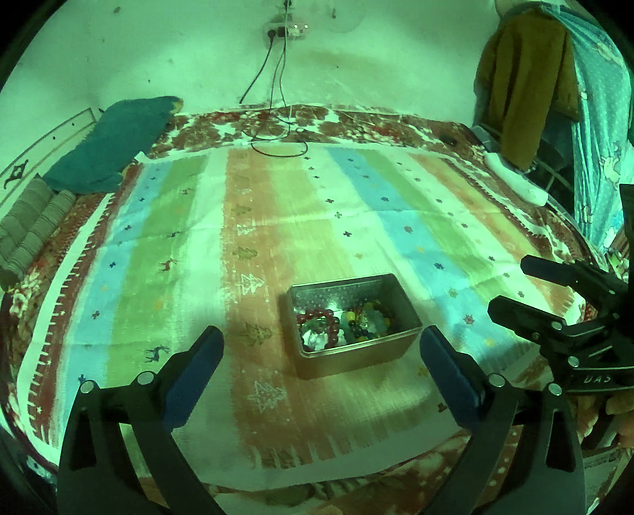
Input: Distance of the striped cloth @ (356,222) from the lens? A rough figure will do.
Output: 486 millimeters.
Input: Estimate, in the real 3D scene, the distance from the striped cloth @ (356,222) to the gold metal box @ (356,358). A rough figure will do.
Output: 303 millimeters.
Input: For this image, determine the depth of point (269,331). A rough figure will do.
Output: 297 millimeters.
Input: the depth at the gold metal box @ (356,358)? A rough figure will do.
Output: 248 millimeters.
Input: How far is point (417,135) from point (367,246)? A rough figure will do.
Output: 860 millimeters.
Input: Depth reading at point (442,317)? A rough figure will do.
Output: 339 millimeters.
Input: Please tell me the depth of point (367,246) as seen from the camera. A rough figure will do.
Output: 440 millimeters.
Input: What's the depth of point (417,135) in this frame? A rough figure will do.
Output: 972 millimeters.
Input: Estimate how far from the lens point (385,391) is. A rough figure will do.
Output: 251 millimeters.
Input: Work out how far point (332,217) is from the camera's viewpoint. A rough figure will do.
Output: 490 millimeters.
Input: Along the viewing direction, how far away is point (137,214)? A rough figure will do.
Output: 435 millimeters.
